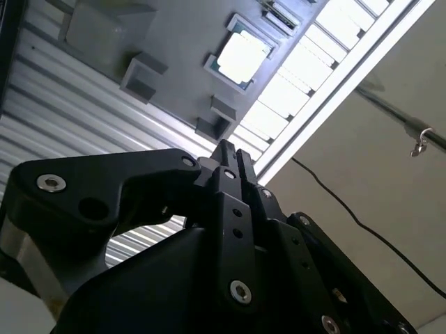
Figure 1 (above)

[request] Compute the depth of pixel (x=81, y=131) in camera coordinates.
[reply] 36.5 cm.
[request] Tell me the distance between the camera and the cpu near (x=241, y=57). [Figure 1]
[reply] 29.5 cm.
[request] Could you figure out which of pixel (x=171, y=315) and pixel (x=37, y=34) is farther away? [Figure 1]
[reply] Pixel (x=37, y=34).
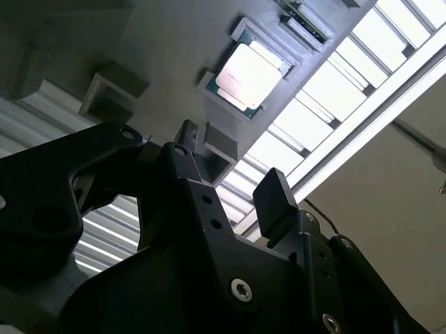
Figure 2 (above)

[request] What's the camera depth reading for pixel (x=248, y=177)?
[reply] 29.3 cm.
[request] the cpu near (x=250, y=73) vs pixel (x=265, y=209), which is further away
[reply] The cpu near (x=250, y=73).
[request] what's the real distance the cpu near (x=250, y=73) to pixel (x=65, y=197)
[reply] 17.9 cm.
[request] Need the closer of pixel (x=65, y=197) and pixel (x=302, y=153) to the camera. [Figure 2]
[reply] Pixel (x=65, y=197).
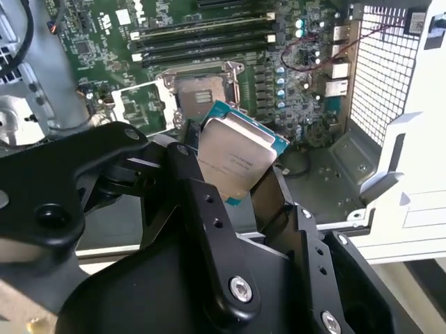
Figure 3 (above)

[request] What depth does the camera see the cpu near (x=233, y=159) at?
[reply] 14.6 cm.
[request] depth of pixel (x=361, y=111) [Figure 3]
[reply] 28.2 cm.
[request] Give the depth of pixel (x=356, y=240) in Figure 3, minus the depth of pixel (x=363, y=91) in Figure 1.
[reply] -40.2 cm.
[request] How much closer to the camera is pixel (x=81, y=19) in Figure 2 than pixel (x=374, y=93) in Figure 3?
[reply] 4.2 cm.
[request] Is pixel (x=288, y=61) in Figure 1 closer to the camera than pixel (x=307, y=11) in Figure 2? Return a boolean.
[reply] False
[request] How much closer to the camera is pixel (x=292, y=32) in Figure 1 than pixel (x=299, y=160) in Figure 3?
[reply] 8.4 cm.
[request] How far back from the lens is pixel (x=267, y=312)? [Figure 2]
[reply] 6.5 cm.
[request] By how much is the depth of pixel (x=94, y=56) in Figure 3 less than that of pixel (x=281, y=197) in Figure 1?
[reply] 116.1 cm.
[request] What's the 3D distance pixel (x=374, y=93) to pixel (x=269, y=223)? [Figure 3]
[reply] 19.1 cm.
